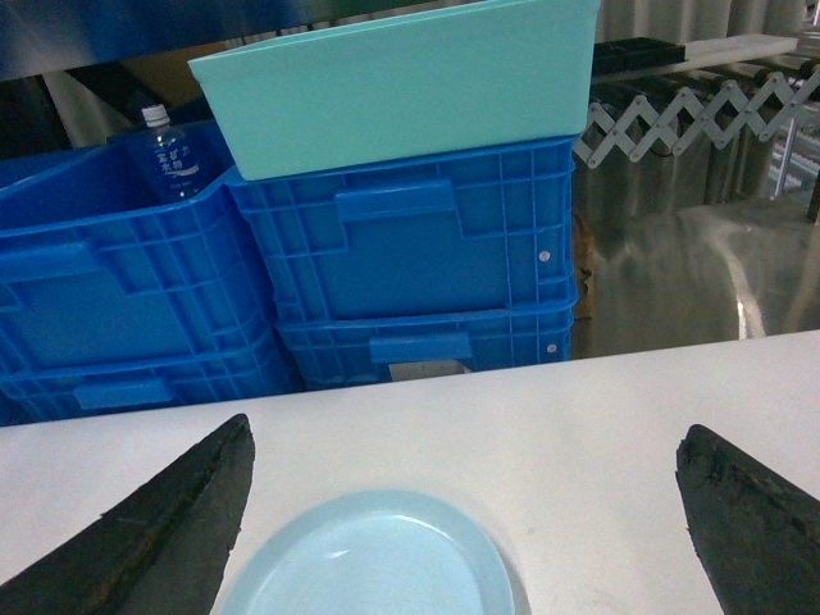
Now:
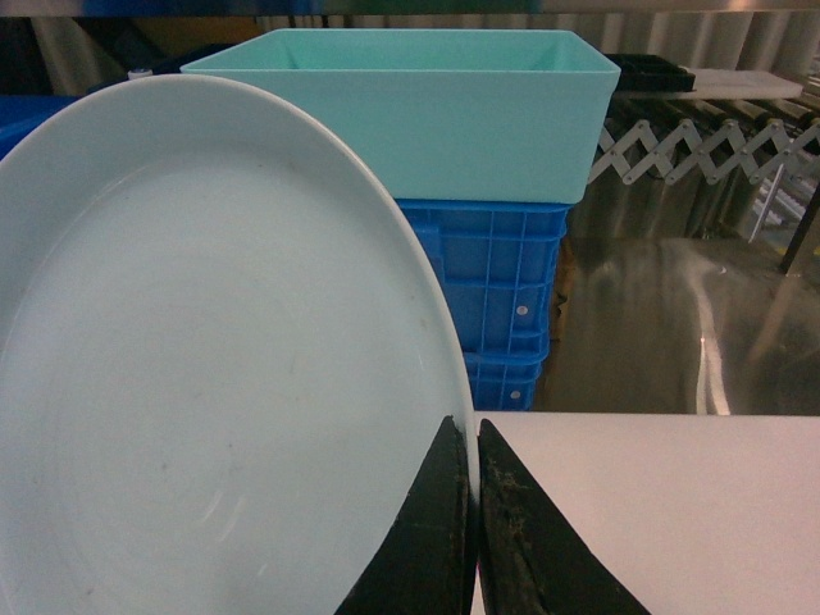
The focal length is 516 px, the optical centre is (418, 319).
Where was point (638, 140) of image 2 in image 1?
[638, 116]
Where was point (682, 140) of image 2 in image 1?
[682, 108]
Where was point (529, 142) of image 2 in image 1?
[524, 77]
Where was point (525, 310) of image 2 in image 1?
[548, 255]
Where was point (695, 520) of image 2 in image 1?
[758, 434]
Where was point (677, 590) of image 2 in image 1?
hidden
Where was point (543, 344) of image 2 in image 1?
[572, 288]
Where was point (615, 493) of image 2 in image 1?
[669, 421]
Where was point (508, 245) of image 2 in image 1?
[519, 188]
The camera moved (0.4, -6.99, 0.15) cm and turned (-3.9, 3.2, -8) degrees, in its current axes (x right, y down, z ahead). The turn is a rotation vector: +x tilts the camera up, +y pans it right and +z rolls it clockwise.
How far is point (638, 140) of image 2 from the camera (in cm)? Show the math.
Match in image 1: (638, 116)
Lens distortion: small
Corrected for the turn = (638, 116) rotated by (3.9, -3.2, 8) degrees = (639, 111)
Disparity in y = 111 − 140 = -29 px
Pixels from centre = 111 − 319 = -208 px
Depth = (focal length × move down − pixels from centre × move ahead) ÷ disparity = (516 × (-6.99) − (-208) × 0.15) ÷ (-29) = (-3606.84 − (-31.2)) ÷ (-29) = -3575.64 ÷ (-29) = 123.3 cm
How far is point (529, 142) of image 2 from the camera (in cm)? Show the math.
Match in image 1: (524, 77)
Lens distortion: small
Corrected for the turn = (524, 77) rotated by (3.9, -3.2, 8) degrees = (533, 52)
Disparity in y = 52 − 142 = -90 px
Pixels from centre = 52 − 319 = -267 px
Depth = (focal length × move down − pixels from centre × move ahead) ÷ disparity = (516 × (-6.99) − (-267) × 0.15) ÷ (-90) = (-3606.84 − (-40.05)) ÷ (-90) = -3566.79 ÷ (-90) = 39.6 cm
